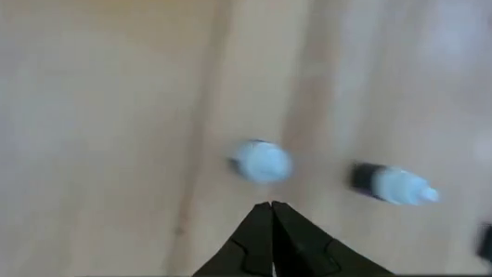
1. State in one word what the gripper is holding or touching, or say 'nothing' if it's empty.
nothing
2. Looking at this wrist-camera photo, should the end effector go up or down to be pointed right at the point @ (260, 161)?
up
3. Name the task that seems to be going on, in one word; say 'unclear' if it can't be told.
unclear
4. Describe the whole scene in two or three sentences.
A blurry view looks down on a pale wooden surface with a small rounded light-blue object and, to its right, a small pale-blue item with a black end that looks like a bottle. Part of a dark object shows at the right edge. The black tip of a gripper comes in from the bottom.
